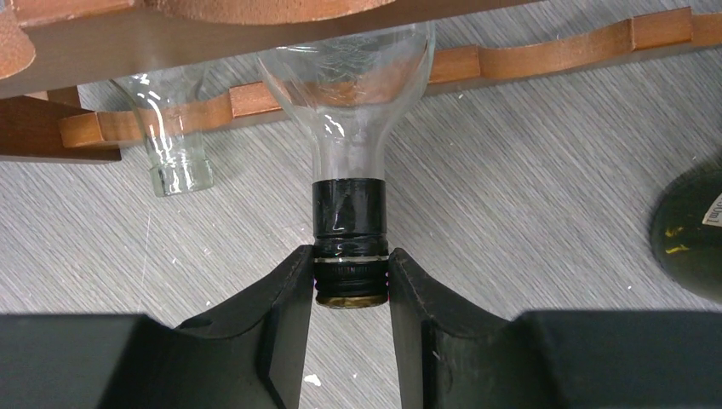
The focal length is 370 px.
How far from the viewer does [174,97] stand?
0.588 feet

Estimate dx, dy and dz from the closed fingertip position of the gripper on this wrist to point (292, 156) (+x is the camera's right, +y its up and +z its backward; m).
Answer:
(-0.036, 0.050, -0.073)

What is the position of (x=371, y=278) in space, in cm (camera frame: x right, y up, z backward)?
(0.5, -2.5, -13.3)

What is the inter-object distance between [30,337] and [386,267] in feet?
0.36

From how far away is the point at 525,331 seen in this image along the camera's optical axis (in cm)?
3.4

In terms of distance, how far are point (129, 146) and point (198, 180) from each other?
0.07 m

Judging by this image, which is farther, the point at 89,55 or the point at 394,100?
the point at 394,100

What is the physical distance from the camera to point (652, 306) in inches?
8.61

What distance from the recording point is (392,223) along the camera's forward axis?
223 millimetres

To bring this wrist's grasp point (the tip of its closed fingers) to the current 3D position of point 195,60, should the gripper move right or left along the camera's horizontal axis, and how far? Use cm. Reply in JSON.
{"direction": "left", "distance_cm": 4.1}

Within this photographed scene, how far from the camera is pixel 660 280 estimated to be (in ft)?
0.71

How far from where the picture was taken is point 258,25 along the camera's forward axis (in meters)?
0.08

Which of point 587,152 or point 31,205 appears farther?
point 31,205

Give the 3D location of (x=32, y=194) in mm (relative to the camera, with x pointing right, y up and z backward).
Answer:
(-209, 9, -234)

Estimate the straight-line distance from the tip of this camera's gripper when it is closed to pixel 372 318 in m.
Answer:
0.10

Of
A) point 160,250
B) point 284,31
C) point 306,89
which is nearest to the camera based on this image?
point 284,31

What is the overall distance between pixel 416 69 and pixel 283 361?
0.11 metres

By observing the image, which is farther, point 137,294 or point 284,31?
point 137,294

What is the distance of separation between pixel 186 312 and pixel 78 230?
0.09m

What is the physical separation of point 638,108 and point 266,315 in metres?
0.24

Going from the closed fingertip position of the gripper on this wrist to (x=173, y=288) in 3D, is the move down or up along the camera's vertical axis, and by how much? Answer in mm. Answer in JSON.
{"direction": "down", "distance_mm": 33}

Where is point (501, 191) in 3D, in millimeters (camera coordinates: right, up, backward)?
(86, 11, -218)

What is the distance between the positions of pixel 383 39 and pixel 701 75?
198 millimetres

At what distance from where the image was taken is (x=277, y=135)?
8.74 inches

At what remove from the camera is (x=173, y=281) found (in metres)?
0.23

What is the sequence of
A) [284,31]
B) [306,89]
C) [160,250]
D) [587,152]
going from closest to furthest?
[284,31] < [306,89] < [587,152] < [160,250]

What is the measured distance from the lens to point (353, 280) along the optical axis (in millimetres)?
131
